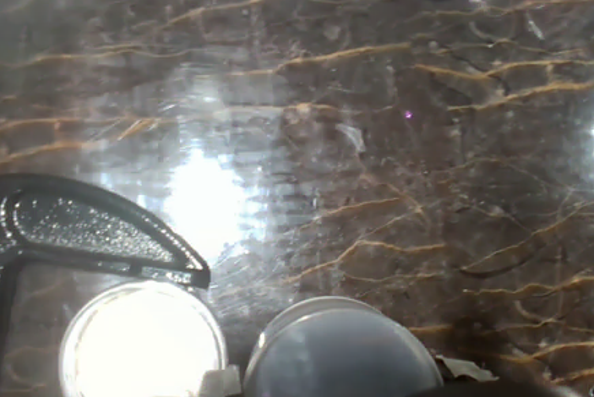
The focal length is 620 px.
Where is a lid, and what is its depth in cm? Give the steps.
Position in the image: (143, 344)
Endpoints: (60, 353), (224, 350)
Size in the image = sqrt((224 - 60)^2 + (353 - 350)^2) = 164 px
True size ≈ 6.2 cm
Distance from the camera = focal length * true size / size in the image = 620 * 6.2 / 164 = 23.4 cm
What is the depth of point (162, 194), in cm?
31.6
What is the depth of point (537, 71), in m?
0.32
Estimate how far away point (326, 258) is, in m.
0.31
